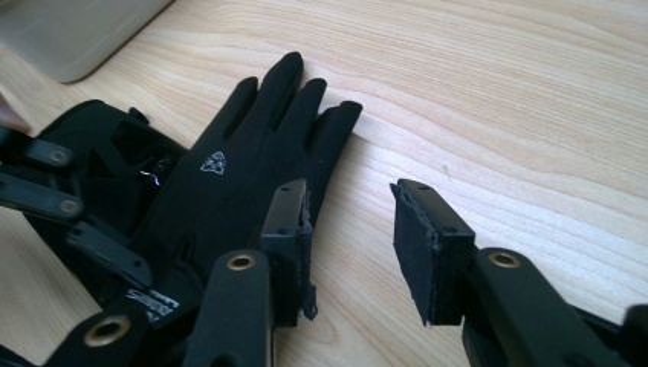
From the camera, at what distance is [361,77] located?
0.223m

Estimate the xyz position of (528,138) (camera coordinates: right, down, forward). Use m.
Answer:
(0.111, -0.025, 0.178)

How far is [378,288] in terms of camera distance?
159mm

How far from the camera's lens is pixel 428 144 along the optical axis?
7.44 inches

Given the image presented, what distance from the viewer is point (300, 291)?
7.7cm

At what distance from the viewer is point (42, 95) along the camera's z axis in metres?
0.295

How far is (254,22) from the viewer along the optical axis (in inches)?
10.84

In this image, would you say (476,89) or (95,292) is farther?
(476,89)

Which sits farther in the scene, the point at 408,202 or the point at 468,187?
the point at 468,187

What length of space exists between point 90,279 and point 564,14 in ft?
1.071

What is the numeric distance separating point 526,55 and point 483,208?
108mm

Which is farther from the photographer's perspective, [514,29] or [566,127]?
[514,29]

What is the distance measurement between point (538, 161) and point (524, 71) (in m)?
0.063

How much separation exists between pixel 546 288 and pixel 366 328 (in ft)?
0.345

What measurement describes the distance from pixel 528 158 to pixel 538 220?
0.035 metres

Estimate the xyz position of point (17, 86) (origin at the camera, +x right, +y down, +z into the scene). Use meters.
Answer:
(-0.288, -0.093, 0.311)

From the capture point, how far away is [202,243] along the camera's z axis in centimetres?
16.7

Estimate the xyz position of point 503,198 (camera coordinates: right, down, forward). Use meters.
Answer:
(0.091, 0.007, 0.166)

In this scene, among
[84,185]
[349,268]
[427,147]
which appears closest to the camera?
[349,268]

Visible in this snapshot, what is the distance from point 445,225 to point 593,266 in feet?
0.387

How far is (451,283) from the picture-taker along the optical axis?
2.90 inches

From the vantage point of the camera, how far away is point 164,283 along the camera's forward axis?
16.0 cm

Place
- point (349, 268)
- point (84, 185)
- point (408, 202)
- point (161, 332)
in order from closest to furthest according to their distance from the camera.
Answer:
point (161, 332), point (408, 202), point (349, 268), point (84, 185)
